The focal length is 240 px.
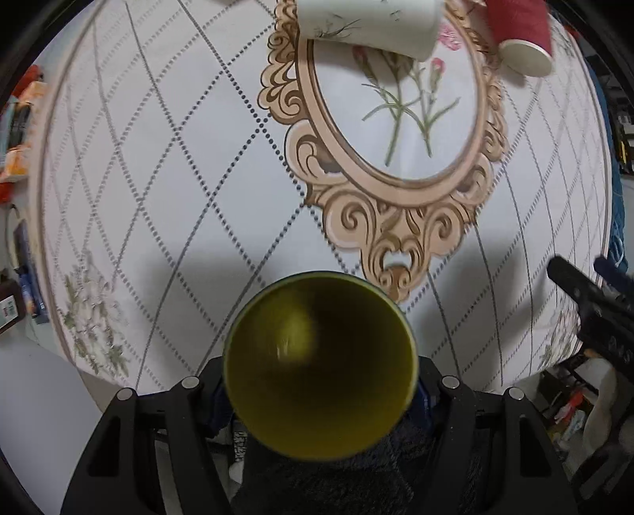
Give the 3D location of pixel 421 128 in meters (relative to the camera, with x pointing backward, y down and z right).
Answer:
(-0.146, -0.103, 0.076)

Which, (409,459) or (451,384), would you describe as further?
(409,459)

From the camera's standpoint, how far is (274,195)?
6.20 inches

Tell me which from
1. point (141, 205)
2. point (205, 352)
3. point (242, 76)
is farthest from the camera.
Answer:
point (205, 352)

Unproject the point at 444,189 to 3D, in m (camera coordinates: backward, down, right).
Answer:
(-0.159, -0.060, 0.095)

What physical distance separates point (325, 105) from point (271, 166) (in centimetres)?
5.8

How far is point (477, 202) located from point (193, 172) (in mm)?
220

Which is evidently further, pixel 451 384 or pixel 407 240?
pixel 407 240

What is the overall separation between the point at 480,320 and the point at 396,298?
0.328 feet

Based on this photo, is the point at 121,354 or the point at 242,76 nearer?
the point at 242,76

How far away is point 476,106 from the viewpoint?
0.454ft

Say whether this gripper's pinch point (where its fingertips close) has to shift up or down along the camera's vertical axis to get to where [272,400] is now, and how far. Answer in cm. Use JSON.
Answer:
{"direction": "down", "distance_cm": 2.1}

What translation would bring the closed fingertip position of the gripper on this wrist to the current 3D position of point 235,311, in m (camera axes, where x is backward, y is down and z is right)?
(-0.050, -0.002, -0.064)

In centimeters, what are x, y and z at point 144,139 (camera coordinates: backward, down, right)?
(-13.7, -10.4, -13.9)

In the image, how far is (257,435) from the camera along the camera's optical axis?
0.07 metres

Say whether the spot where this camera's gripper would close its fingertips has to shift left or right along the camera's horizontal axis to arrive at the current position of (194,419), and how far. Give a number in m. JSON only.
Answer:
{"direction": "left", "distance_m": 0.038}

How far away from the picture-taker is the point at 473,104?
138 millimetres

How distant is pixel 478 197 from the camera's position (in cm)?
16.1

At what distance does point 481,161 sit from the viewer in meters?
0.15

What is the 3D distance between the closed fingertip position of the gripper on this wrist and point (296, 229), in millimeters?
72

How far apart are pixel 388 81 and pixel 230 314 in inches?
8.56

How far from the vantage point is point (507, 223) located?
0.17 metres

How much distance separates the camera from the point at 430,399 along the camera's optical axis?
0.07 m

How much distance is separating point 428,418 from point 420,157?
0.16 metres

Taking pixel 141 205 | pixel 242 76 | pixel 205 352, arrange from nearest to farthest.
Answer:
1. pixel 242 76
2. pixel 141 205
3. pixel 205 352

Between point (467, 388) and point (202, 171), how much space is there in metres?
0.19

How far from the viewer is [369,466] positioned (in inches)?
8.04
